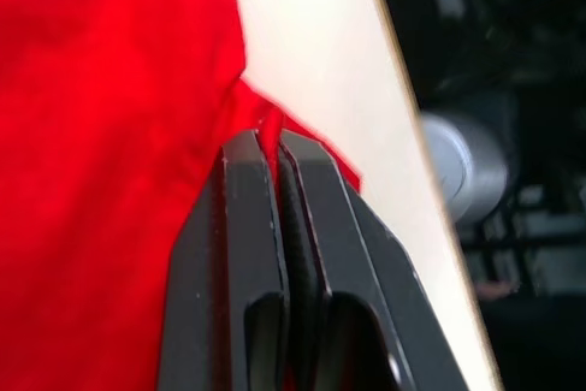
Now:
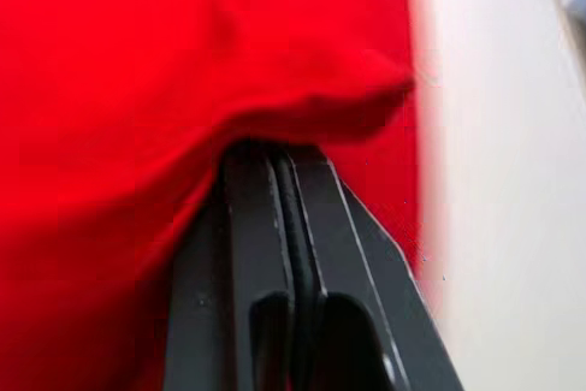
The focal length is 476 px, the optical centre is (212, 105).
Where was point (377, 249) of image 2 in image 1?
on the gripper
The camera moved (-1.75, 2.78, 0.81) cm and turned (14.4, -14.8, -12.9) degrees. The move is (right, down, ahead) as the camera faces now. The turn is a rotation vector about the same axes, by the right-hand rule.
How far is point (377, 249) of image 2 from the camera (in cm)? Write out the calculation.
Same point in image 1: it moves with the camera, so can't triangulate
Depth: about 6.2 cm
